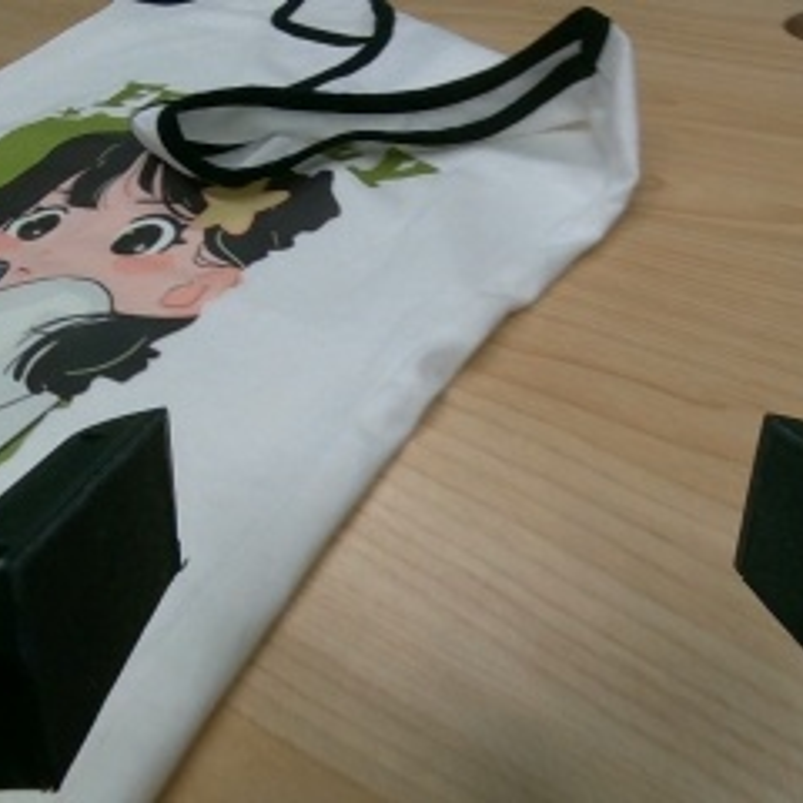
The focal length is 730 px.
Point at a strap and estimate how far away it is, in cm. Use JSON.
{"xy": [235, 135], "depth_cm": 27.0}
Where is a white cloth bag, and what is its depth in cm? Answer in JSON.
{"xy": [443, 152], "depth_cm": 27.2}
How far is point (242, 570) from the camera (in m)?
0.152
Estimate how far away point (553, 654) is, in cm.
13.8
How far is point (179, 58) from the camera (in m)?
0.370
